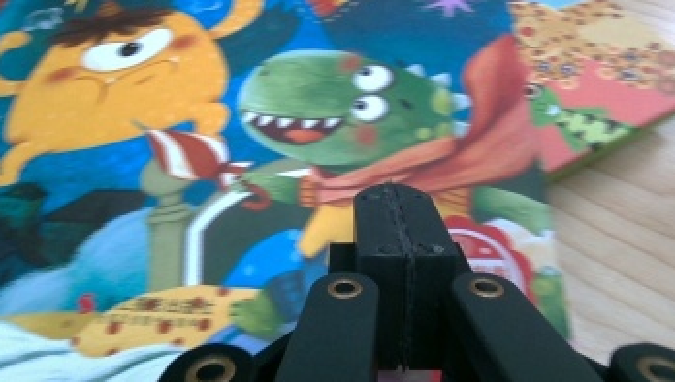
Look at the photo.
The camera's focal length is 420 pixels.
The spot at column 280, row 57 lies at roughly 6 inches from the camera.
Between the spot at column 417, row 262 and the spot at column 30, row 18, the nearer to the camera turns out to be the spot at column 417, row 262.
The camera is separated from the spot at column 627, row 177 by 6 inches.
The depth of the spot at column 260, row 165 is 5 inches.
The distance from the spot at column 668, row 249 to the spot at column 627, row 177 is 1 inch.
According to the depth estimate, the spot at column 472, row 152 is 5 inches from the camera.
